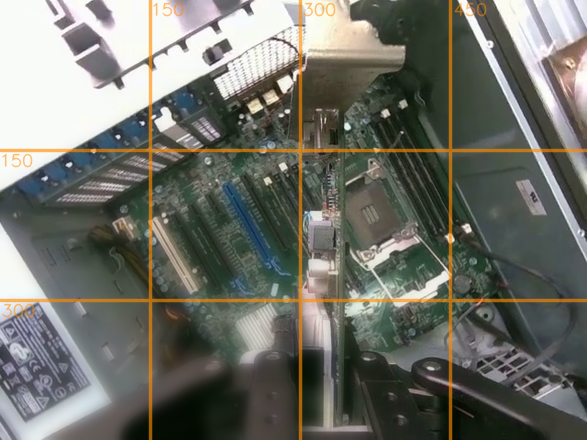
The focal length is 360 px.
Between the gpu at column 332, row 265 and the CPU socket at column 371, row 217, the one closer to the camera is the gpu.
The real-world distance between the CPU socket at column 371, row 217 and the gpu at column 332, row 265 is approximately 0.25 m.
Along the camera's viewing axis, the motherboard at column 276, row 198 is 0.37 m out.
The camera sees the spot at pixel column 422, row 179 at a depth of 0.38 m.
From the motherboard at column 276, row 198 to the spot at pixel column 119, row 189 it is 0.15 m.
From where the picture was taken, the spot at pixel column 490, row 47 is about 0.23 m away.
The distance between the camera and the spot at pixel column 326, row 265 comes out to 0.14 m.
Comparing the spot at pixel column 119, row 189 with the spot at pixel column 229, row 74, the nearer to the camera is the spot at pixel column 229, row 74.
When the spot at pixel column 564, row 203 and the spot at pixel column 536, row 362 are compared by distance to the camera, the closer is the spot at pixel column 564, row 203.
